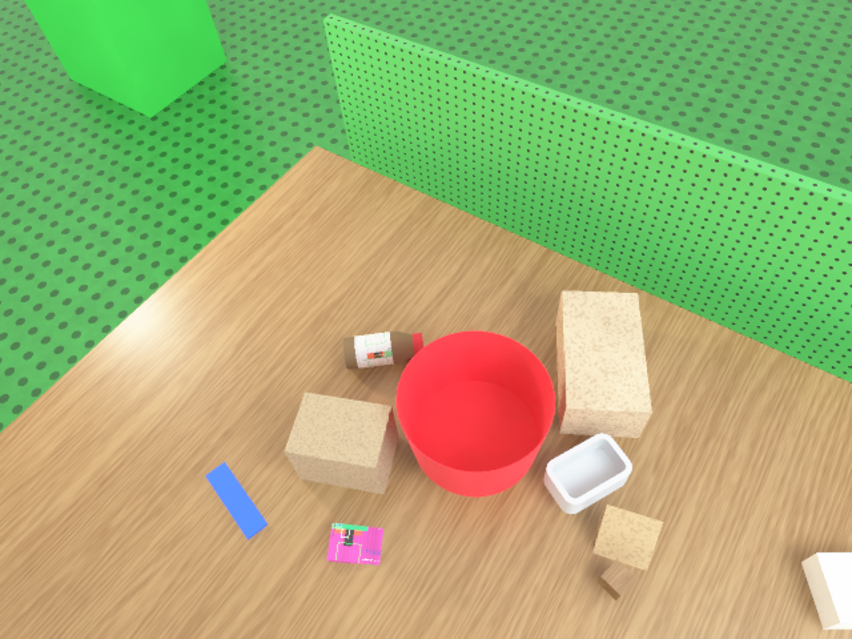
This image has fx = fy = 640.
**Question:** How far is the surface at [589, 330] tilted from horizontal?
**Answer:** 0 degrees

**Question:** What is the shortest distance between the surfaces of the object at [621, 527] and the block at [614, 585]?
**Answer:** 0.6 centimeters

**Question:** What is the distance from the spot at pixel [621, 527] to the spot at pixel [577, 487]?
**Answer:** 7.0 centimeters

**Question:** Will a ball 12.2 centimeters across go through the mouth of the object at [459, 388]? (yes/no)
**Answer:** Yes

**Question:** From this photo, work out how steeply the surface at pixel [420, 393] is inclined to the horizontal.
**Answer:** 84 degrees

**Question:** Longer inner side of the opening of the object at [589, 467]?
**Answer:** 7.6 centimeters

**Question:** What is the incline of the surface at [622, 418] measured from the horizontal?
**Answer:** 90 degrees

